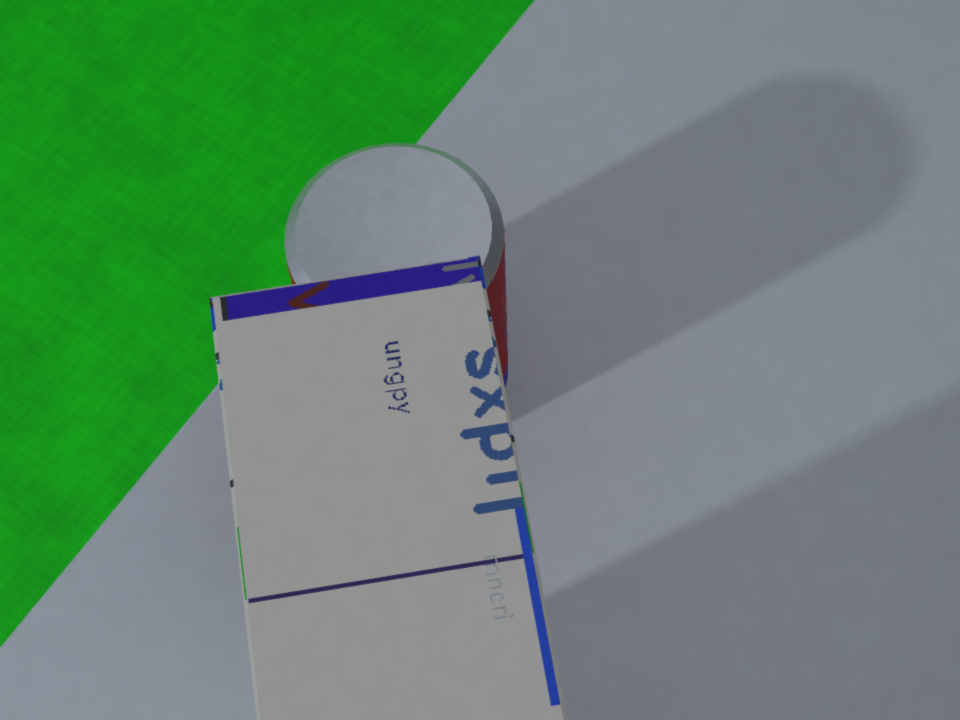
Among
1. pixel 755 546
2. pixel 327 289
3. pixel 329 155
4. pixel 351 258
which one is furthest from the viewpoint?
pixel 329 155

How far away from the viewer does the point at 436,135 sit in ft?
2.555

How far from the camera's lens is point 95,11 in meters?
1.681

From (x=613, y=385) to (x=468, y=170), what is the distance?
0.124m

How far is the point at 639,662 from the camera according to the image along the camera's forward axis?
0.677m

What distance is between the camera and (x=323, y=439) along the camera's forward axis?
0.386 meters

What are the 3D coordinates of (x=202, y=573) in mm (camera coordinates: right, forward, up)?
(-102, 696, -79)

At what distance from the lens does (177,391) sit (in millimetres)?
1512

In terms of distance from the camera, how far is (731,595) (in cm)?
68.7

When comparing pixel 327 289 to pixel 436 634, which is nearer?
pixel 436 634

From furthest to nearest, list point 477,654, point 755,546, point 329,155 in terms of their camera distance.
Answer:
point 329,155, point 755,546, point 477,654

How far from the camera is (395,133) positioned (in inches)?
63.60

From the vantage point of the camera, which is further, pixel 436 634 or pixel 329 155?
pixel 329 155

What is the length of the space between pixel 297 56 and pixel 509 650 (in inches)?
52.71

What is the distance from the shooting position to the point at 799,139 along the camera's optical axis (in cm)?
77.3

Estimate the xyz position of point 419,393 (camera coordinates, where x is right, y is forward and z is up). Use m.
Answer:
(-0.012, 0.390, -0.007)

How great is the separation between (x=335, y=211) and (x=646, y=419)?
0.517 feet

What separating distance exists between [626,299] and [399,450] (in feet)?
1.208

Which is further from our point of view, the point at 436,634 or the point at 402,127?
the point at 402,127

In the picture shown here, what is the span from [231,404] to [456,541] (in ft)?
0.183

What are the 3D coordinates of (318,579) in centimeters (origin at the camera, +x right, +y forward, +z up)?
(-3.2, 37.2, -4.3)

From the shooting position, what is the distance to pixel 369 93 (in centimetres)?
163.4

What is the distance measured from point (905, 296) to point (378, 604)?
421mm
